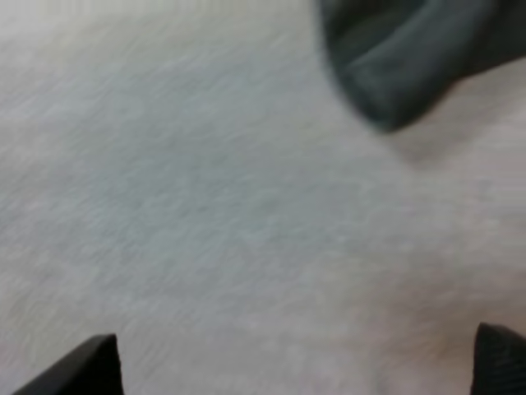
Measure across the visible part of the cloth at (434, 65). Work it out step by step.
True size ~ 11.1 cm
Endpoints: (332, 65), (498, 65)
Size in pixels = 498 - 332 = 166 px
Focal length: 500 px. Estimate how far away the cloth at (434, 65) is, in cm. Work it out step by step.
Depth = focal length * true size / size in pixels = 500 * 11.1 / 166 = 33.4 cm
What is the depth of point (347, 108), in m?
0.363
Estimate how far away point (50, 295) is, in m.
0.410
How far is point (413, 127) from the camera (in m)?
0.342
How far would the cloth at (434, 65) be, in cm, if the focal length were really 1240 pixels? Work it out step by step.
Depth = focal length * true size / size in pixels = 1240 * 11.1 / 166 = 82.9 cm
